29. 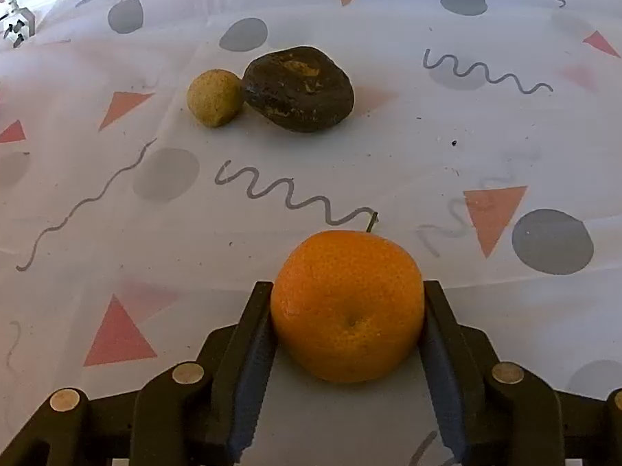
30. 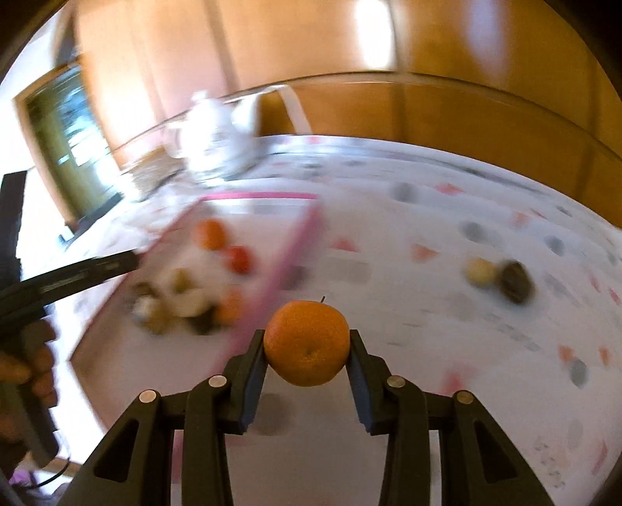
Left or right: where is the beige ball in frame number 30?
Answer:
Right.
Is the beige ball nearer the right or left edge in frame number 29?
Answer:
Left.
